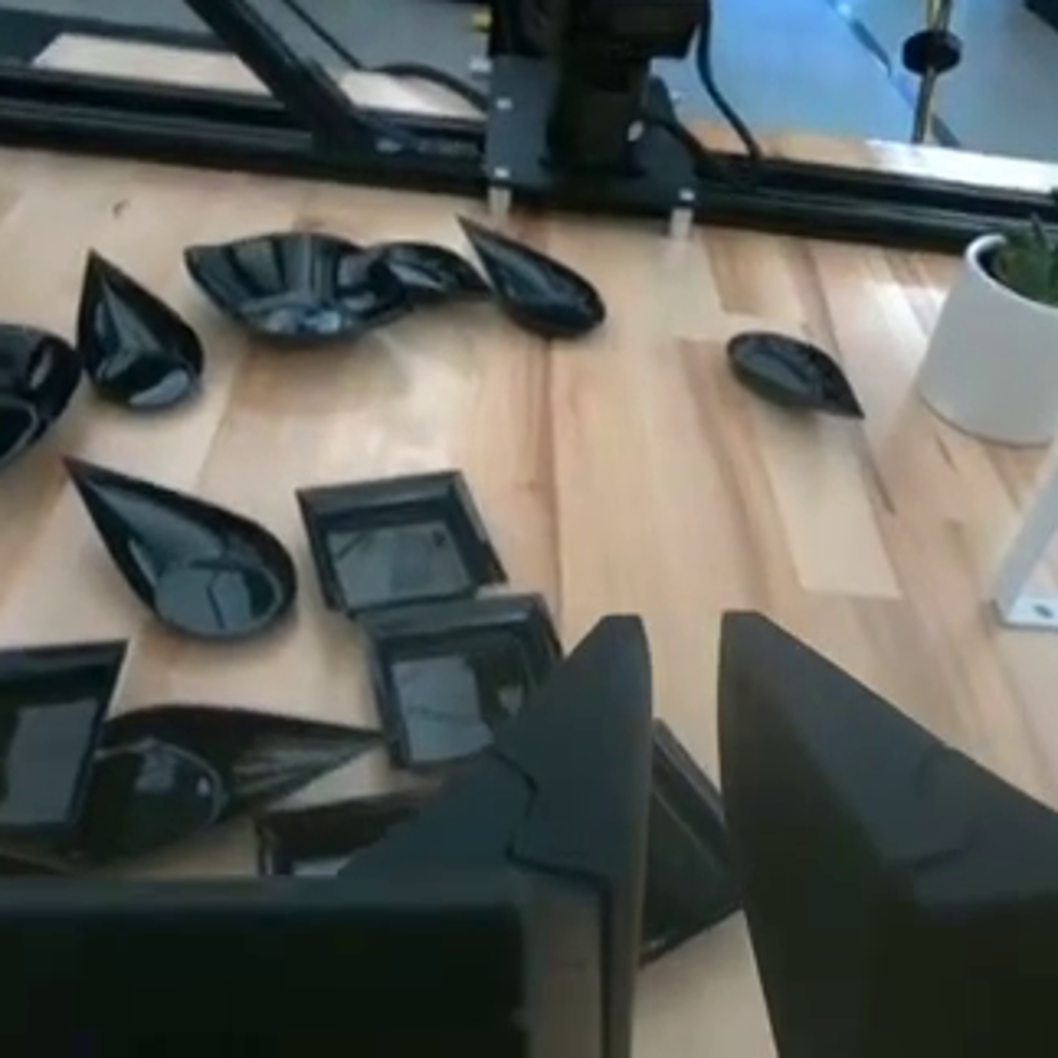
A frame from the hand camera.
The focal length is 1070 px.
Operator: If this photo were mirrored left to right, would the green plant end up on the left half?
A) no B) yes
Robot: B
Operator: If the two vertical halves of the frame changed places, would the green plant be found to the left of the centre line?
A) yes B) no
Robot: A
